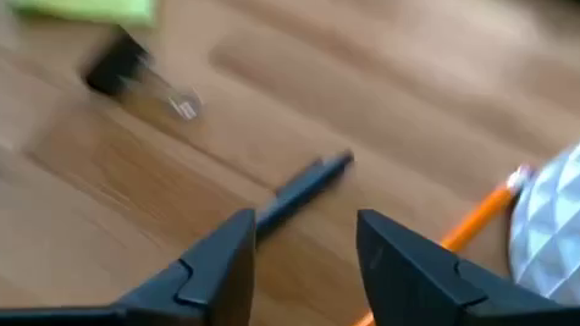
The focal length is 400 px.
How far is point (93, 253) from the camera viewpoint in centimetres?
16.9

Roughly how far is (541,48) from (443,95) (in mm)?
93

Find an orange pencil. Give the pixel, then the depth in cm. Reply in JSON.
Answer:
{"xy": [469, 226], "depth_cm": 20.5}

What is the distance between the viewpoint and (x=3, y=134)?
0.606ft

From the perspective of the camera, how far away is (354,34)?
0.251 m

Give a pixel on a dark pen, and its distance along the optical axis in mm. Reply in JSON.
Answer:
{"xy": [305, 191], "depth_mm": 199}

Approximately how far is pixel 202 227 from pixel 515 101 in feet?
0.665

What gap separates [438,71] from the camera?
249 millimetres

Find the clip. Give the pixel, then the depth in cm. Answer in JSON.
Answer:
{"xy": [126, 75], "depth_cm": 20.8}

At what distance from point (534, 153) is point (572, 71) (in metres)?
0.080

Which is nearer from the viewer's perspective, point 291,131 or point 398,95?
point 291,131

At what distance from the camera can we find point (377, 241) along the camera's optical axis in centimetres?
9.0

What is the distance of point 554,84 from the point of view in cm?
26.1

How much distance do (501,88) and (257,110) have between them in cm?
15.5

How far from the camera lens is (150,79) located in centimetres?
21.2

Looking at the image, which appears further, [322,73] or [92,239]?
[322,73]

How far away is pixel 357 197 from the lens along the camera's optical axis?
202 mm

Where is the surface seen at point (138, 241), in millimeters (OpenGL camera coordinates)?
(-68, -35, -175)

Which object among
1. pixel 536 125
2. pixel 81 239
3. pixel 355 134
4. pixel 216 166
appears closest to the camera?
pixel 81 239

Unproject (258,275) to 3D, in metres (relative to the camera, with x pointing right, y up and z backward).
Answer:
(-0.014, -0.050, -0.177)
